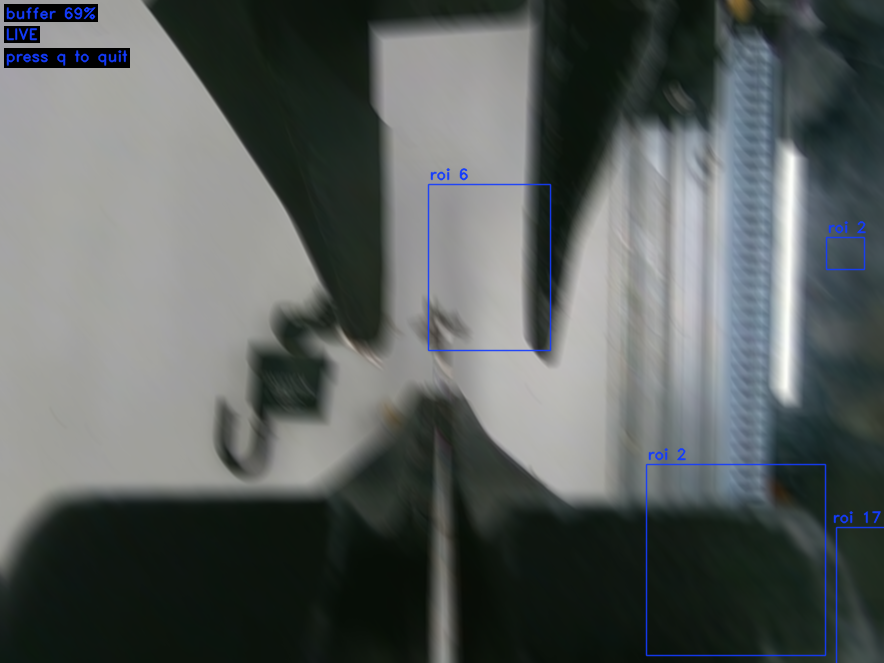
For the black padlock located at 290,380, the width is 5.1 cm.
